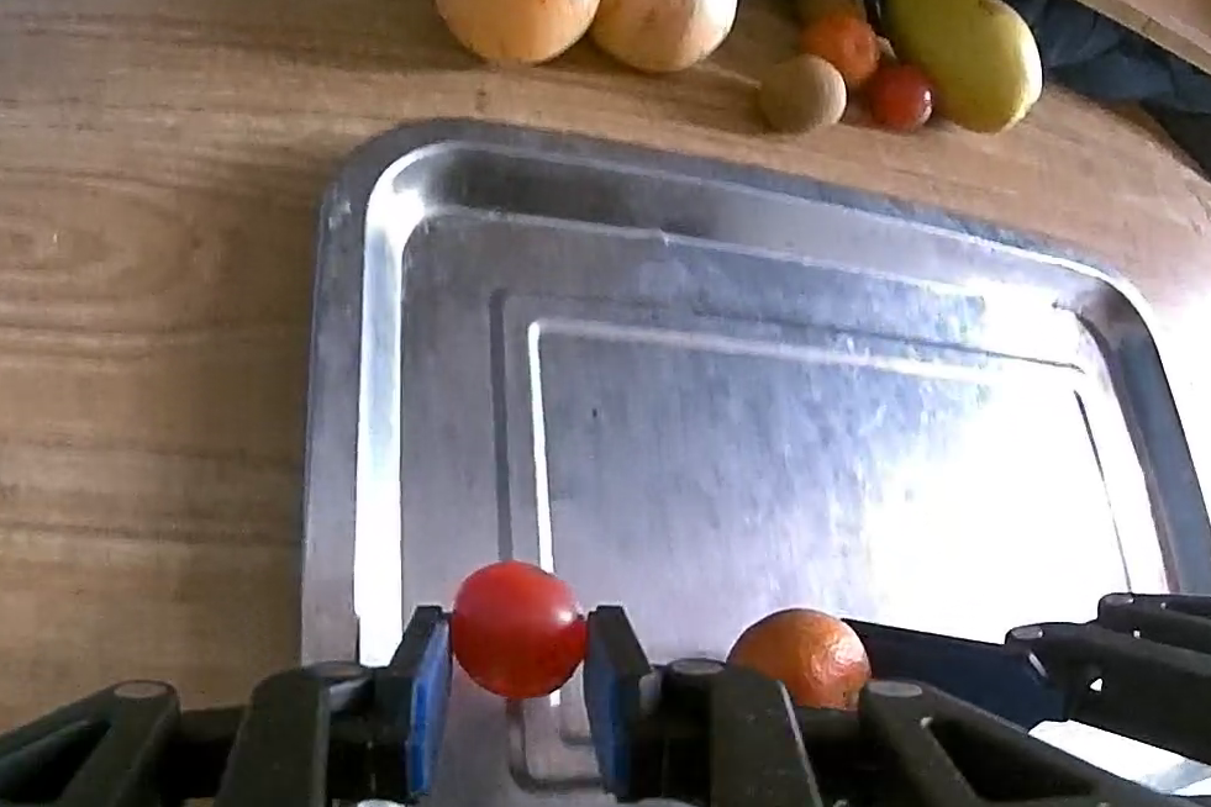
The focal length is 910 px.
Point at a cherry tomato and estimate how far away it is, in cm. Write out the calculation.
Location: (519, 624)
Edge pixels: (518, 563), (518, 697)
Size in the image = 697 - 563 = 134 px
Actual size ≈ 2.2 cm
Distance = focal length × actual size / size in the image = 910 × 2.2 / 134 = 14.9 cm
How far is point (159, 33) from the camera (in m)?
0.240
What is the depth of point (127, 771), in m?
0.075
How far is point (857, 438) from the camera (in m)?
0.241
